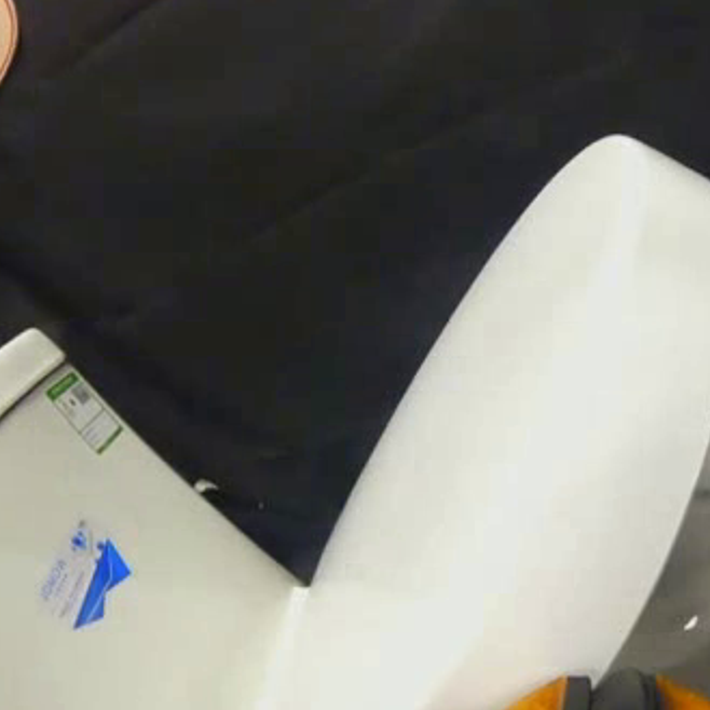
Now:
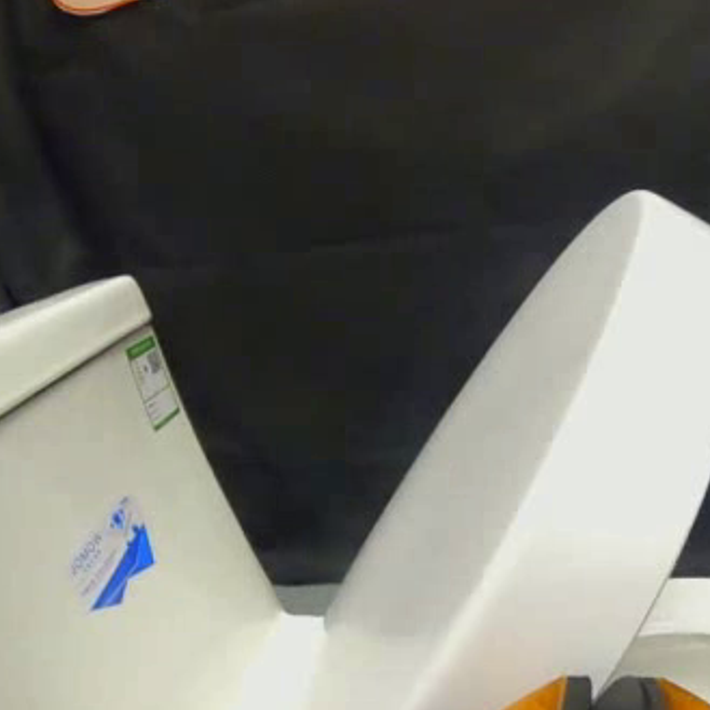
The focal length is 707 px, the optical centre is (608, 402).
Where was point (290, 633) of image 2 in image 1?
[315, 600]
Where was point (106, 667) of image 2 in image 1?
[106, 676]
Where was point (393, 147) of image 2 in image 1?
[275, 118]
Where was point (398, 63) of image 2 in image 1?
[242, 44]
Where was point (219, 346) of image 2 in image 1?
[212, 356]
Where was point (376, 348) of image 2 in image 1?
[349, 306]
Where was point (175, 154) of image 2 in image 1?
[93, 203]
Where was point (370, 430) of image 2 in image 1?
[380, 385]
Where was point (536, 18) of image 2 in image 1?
out of view
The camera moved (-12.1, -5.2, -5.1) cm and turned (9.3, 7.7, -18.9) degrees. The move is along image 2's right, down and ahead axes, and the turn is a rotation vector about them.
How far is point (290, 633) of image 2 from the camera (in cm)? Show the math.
In image 1: (315, 600)
Lens distortion: too large to triangulate
Estimated depth ≈ 55.1 cm
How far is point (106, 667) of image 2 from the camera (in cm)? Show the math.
In image 1: (106, 676)
Lens distortion: too large to triangulate
Estimated depth ≈ 30.9 cm
